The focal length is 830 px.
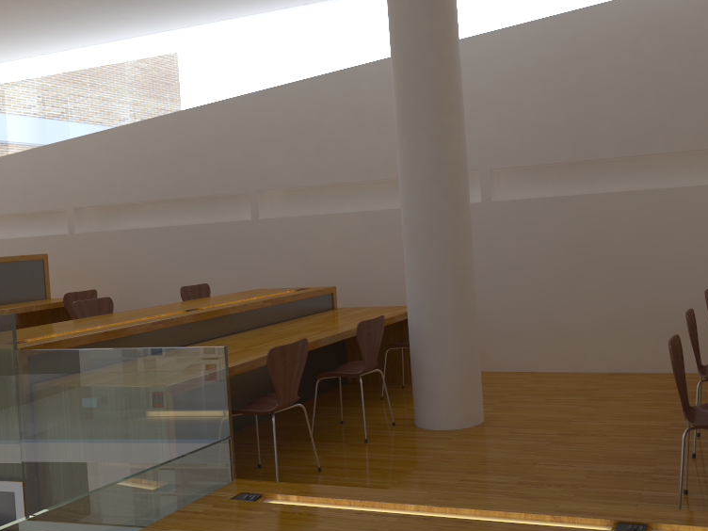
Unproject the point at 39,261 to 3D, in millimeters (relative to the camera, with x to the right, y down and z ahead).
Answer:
(-2853, -41, 7699)

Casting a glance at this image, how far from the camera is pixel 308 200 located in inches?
302

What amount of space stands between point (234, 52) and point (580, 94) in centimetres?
328

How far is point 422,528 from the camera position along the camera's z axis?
8.98 feet

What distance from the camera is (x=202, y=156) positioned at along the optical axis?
7.88 meters

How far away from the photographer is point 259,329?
5.62 meters

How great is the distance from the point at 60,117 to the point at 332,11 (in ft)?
10.7

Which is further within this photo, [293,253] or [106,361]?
[293,253]

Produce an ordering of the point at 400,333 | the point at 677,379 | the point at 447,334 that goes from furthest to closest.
the point at 400,333 > the point at 447,334 > the point at 677,379

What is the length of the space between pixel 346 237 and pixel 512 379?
192 centimetres

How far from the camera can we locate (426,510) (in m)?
2.96

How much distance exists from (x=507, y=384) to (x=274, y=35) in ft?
12.5

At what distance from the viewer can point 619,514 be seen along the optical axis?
2.72m

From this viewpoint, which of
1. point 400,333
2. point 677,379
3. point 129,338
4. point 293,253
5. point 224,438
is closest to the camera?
point 677,379

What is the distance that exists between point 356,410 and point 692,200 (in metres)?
2.89

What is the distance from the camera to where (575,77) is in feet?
20.8

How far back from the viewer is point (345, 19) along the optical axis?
287 inches

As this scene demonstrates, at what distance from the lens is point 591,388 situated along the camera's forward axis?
5845 mm

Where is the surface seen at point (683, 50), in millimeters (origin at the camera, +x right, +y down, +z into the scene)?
(2413, -1577, 5987)

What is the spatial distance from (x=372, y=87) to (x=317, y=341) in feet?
9.83

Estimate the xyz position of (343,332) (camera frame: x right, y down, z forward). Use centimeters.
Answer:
(-6, 41, 514)

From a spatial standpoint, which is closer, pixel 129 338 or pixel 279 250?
pixel 129 338
